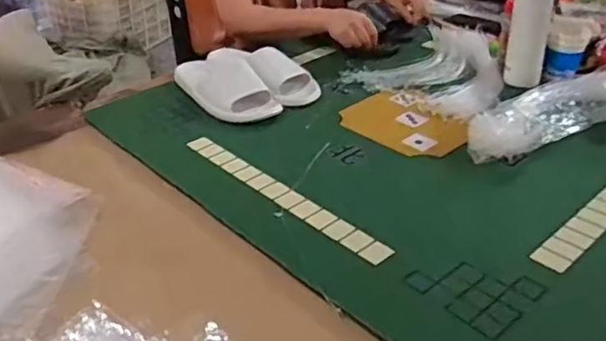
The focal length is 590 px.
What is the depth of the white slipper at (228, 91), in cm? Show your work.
Edge pixels: (212, 52), (266, 119)
Physical size across the view: about 16.8 cm
Size in pixels = sqrt((266 - 212)^2 + (119 - 52)^2) = 86 px
Depth = focal length * physical size / size in pixels = 590 * 16.8 / 86 = 115.3 cm
